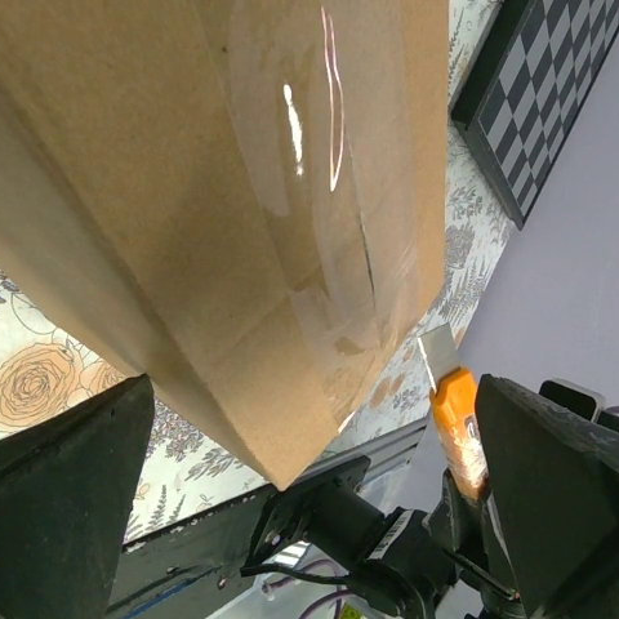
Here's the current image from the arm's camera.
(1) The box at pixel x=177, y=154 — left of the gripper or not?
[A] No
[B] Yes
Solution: B
